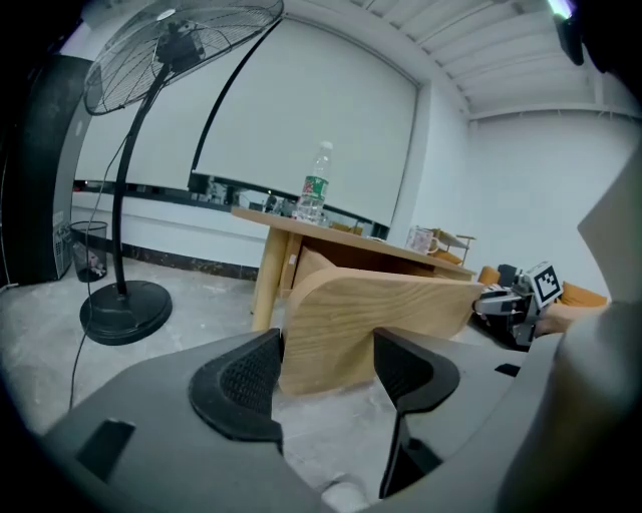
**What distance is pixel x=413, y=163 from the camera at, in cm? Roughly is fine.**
Roughly 123 cm.

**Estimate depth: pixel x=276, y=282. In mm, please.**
About 265 mm.

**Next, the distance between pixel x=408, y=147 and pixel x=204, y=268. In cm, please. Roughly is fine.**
roughly 210 cm

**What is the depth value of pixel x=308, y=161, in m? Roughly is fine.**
About 1.02 m.

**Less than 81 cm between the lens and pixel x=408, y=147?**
no

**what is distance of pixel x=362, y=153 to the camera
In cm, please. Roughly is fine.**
It's roughly 114 cm from the lens.

